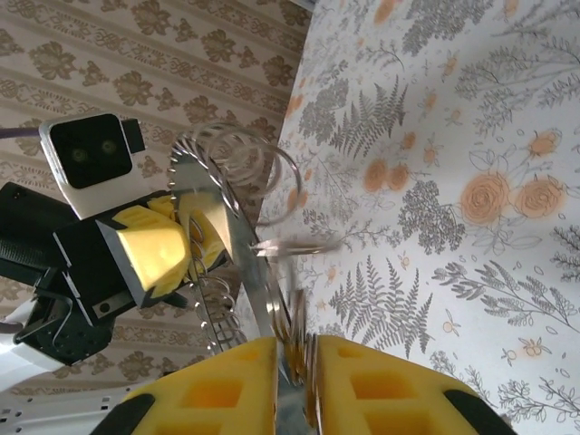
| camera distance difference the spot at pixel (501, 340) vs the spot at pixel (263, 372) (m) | 0.167 |
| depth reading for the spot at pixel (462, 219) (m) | 0.287 |
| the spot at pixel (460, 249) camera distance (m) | 0.282 |
